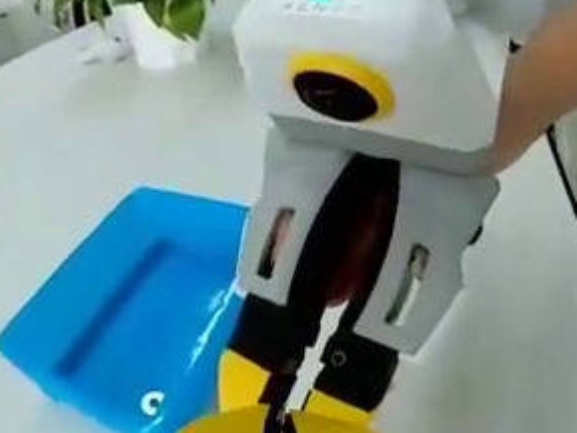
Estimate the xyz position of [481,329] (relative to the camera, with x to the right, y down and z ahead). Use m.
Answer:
(0.136, 0.080, 0.268)

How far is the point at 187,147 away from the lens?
47.0 cm

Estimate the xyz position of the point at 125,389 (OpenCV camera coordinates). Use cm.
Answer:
(-10.4, 11.2, 24.0)

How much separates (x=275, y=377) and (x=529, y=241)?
29.2cm

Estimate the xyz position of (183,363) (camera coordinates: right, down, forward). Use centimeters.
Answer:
(-6.8, 9.6, 25.8)

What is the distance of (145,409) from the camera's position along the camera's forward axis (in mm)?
231

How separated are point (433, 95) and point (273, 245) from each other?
0.280 feet

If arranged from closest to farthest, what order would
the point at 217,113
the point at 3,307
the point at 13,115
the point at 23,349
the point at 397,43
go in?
the point at 397,43, the point at 23,349, the point at 3,307, the point at 217,113, the point at 13,115

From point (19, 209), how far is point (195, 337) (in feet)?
0.89

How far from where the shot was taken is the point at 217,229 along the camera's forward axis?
31.2cm

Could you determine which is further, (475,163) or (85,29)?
(85,29)

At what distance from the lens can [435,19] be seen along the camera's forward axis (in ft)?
0.26

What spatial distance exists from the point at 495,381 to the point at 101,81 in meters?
0.72

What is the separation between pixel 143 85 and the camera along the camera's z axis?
63.2 centimetres

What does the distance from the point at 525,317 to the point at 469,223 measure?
0.661 ft

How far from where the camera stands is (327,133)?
0.14 metres

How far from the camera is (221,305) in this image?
0.969 ft

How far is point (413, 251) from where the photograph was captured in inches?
5.23

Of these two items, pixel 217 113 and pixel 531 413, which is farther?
pixel 217 113

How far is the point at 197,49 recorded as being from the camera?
706 millimetres

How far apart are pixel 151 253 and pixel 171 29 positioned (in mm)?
422

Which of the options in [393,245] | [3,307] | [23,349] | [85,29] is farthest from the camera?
[85,29]

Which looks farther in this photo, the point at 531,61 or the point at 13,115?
the point at 13,115
